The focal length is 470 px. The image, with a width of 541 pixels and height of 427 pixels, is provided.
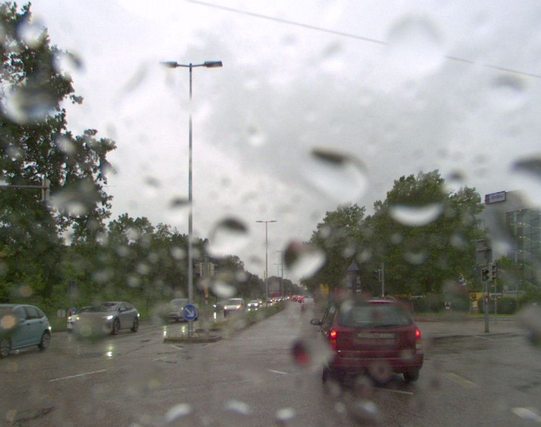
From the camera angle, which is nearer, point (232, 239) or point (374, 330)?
point (374, 330)

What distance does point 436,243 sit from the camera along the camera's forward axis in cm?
6064

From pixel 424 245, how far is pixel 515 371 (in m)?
43.6

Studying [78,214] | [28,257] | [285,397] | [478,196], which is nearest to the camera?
[285,397]

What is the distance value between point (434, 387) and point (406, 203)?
1963 inches

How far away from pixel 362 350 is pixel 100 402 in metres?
4.02

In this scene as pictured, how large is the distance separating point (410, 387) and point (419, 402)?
57cm

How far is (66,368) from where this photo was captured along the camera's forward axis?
393 inches

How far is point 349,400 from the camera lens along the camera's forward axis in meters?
6.95

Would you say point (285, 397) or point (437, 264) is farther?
point (437, 264)

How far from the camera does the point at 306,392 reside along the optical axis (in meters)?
7.05

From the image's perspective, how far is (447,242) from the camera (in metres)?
52.3

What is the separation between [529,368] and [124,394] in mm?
7901

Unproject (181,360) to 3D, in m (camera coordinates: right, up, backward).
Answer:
(-3.33, -5.37, -16.78)

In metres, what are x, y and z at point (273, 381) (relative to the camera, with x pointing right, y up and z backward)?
(0.04, -2.90, -7.94)

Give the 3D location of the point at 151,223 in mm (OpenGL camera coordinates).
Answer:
(-17226, -1628, -68524)

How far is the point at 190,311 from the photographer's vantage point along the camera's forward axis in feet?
56.5

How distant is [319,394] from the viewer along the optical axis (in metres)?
6.94

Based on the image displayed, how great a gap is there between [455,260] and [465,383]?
46.5m

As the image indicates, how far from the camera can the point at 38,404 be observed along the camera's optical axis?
6455 mm

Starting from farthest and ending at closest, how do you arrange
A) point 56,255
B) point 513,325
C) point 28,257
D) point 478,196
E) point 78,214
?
1. point 478,196
2. point 78,214
3. point 56,255
4. point 28,257
5. point 513,325

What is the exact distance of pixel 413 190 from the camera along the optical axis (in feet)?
181

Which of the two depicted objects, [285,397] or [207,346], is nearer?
[285,397]
